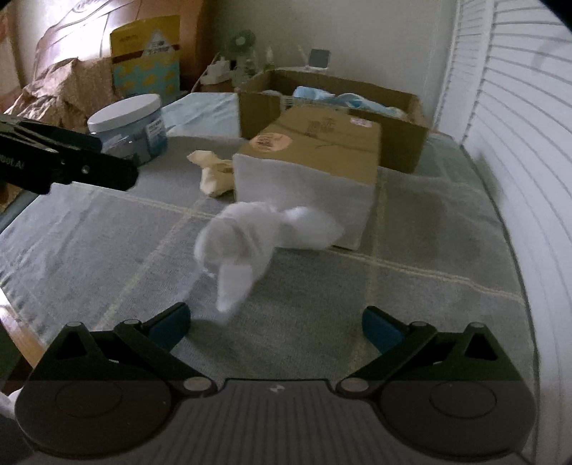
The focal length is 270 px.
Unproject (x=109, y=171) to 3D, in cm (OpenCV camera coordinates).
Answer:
(-9.4, -4.1, 12.2)

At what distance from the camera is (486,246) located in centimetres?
19.3

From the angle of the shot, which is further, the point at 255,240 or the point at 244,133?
the point at 244,133

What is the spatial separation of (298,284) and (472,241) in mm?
169

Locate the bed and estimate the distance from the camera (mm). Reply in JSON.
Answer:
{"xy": [411, 250], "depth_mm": 191}

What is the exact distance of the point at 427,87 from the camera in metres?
0.718

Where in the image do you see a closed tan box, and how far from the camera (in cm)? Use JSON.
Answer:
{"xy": [315, 157], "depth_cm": 16.5}

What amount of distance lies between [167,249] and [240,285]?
78mm

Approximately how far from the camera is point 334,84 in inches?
13.53

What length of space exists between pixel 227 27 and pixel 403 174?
3.328 feet

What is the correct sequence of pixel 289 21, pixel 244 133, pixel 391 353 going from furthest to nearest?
1. pixel 289 21
2. pixel 244 133
3. pixel 391 353

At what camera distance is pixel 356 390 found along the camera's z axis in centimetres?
5.3

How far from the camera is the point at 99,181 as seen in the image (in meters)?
0.119

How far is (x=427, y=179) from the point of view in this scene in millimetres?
264

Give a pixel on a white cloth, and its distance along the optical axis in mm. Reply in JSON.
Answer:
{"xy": [257, 243], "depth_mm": 150}

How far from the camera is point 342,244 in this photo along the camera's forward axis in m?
0.185

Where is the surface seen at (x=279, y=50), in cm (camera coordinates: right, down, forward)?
(0.0, -75.0, 81.9)

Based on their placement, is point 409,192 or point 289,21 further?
point 289,21

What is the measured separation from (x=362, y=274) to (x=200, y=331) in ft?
0.366

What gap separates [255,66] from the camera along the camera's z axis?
32.41 inches
